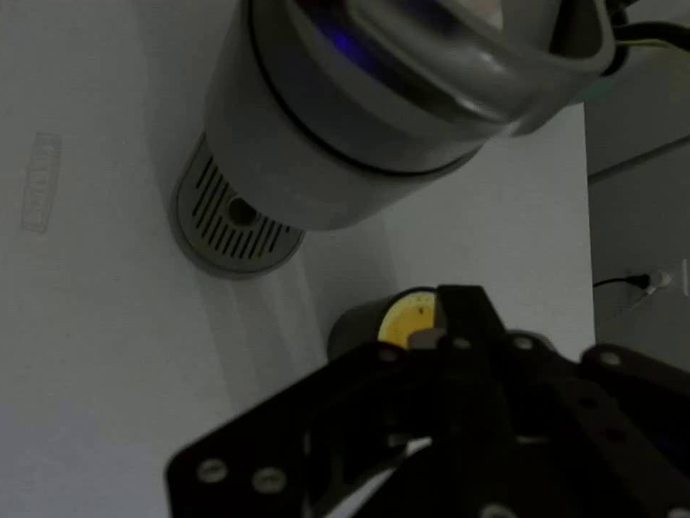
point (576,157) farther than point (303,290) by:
16.4 centimeters
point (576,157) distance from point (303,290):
38.7 centimeters
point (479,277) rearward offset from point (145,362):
13.4 centimeters
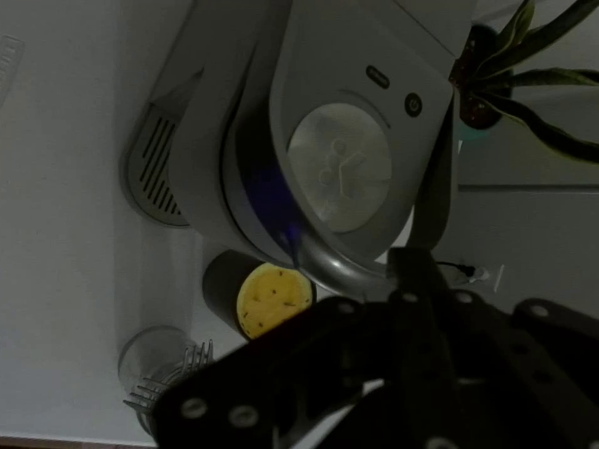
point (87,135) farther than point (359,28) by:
22.0 centimeters
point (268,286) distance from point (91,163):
20.5 centimeters
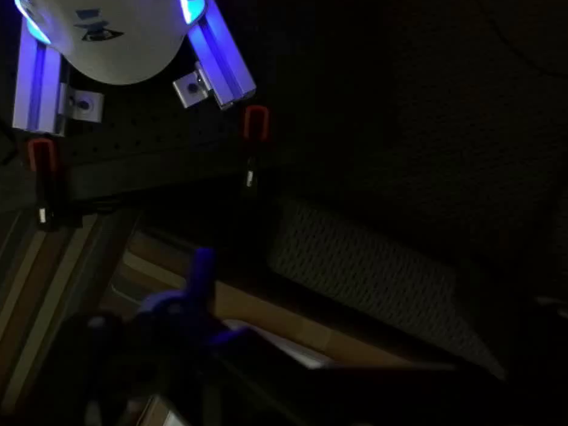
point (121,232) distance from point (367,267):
46.1 centimeters
